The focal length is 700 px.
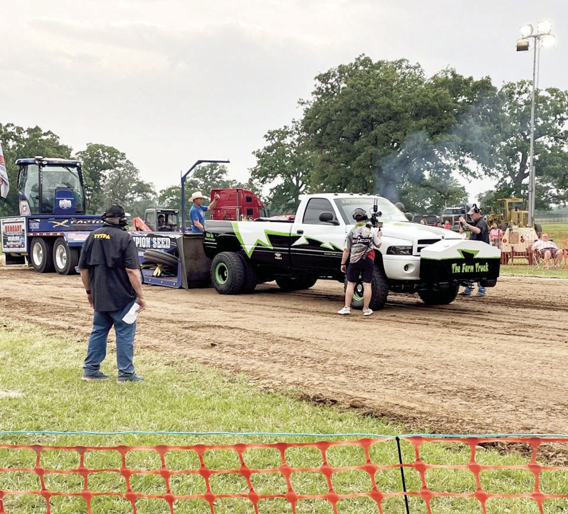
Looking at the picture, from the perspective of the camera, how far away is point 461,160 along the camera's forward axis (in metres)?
49.2

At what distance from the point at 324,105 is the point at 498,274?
41181 mm

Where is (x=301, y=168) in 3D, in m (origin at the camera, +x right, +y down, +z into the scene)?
(1.70, -8.79, 69.06)

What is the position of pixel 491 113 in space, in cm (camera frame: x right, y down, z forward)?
(1536, -1064, 5172)

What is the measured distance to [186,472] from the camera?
412 cm

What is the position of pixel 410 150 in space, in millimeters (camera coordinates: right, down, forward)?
(8699, -7298, 47938)

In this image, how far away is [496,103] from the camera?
168 feet

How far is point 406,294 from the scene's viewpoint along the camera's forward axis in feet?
47.8

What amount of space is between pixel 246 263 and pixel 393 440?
29.7 feet

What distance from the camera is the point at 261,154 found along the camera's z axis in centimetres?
7262

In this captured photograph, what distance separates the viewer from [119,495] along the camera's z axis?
13.0 ft

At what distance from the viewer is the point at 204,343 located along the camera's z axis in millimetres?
8844

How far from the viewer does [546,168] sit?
61969 mm

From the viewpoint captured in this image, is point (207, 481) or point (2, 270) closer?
point (207, 481)

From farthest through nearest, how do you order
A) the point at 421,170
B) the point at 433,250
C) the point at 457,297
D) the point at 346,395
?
the point at 421,170, the point at 457,297, the point at 433,250, the point at 346,395

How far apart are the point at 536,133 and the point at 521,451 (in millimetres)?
64005

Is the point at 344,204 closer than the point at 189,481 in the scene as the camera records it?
No

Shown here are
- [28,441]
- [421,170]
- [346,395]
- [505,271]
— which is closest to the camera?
[28,441]

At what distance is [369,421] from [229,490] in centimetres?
166

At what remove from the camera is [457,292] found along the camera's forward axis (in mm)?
12641

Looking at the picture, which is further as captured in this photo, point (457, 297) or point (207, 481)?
point (457, 297)

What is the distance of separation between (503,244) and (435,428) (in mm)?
19933

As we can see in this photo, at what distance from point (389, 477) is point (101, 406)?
2.70 metres
